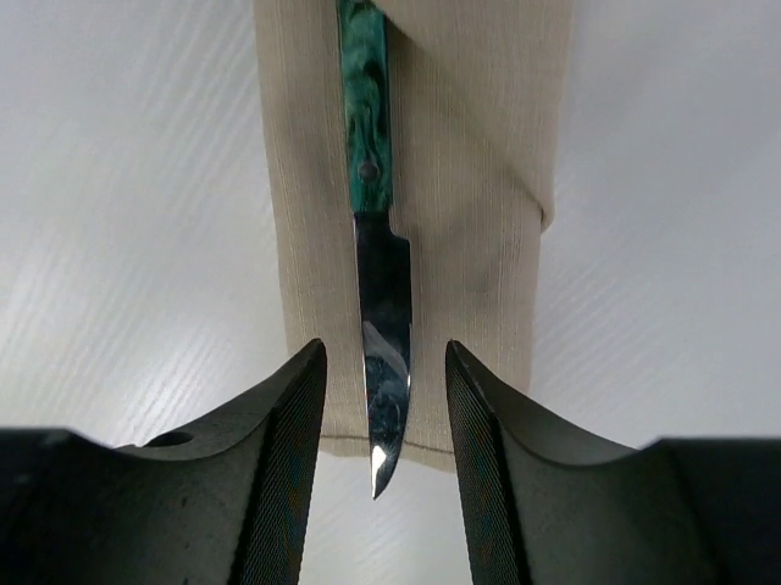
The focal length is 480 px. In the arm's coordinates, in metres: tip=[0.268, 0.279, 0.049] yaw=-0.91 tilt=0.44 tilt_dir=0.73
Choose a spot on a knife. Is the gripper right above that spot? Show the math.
Knife: pixel (381, 250)
Going straight down, the gripper lands at: (384, 336)
Gap right in the image ≈ -0.001 m
Gap up in the image ≈ 0.029 m
Image right, in the arm's axes = (cos(yaw), sin(yaw)) = (cos(-0.91), sin(-0.91)) = (0.614, -0.790)
Image up, in the arm's axes = (-sin(yaw), cos(yaw)) = (0.790, 0.614)
Move = gap right × image right + gap up × image up = -0.001 × (0.614, -0.790) + 0.029 × (0.790, 0.614) = (0.022, 0.019) m
Goal = tip + move = (0.268, 0.279) + (0.022, 0.019) = (0.290, 0.298) m
Length of the move = √(0.022² + 0.019²) = 0.029 m
Lined up (within 0.02 m)? 0.029 ≥ 0.02, so no
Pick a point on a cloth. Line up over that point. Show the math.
Cloth: pixel (478, 67)
Going straight down, the gripper lands at: (384, 336)
Gap right in the image ≈ 0.026 m
Gap up in the image ≈ 0.080 m
Image right, in the arm's axes = (cos(yaw), sin(yaw)) = (cos(-0.91), sin(-0.91)) = (0.614, -0.790)
Image up, in the arm's axes = (-sin(yaw), cos(yaw)) = (0.790, 0.614)
Move = gap right × image right + gap up × image up = 0.026 × (0.614, -0.790) + 0.080 × (0.790, 0.614) = (0.079, 0.029) m
Goal = tip + move = (0.268, 0.279) + (0.079, 0.029) = (0.347, 0.308) m
Length of the move = √(0.079² + 0.029²) = 0.084 m
Lined up already (within 0.02 m)? 0.084 ≥ 0.02, so no
